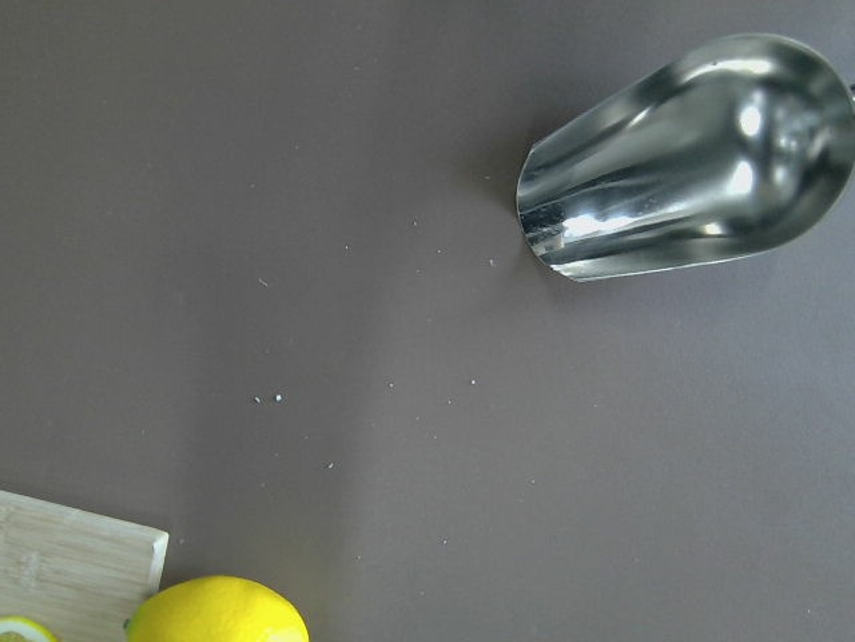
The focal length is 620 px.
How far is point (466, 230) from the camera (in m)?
0.321
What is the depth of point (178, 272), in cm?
32.4
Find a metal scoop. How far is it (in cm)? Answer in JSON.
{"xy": [688, 161], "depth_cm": 29.3}
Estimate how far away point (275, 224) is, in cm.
32.2
